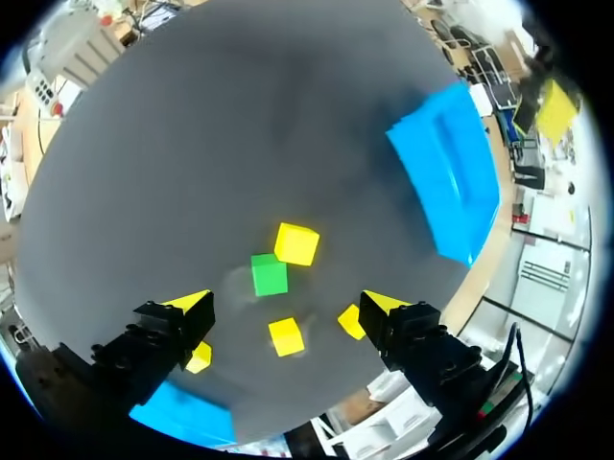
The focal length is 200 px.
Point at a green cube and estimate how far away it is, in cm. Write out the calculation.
Position in the image: (270, 274)
Endpoints: (268, 254), (271, 295)
Apparent size = √((271 − 268)² + (295 − 254)²) = 41 px
Actual size ≈ 3.8 cm
Depth = focal length × actual size ÷ apparent size = 200 × 3.8 ÷ 41 = 18.5 cm
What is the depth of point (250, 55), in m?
0.158
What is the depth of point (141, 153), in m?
0.150
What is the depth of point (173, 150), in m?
0.159
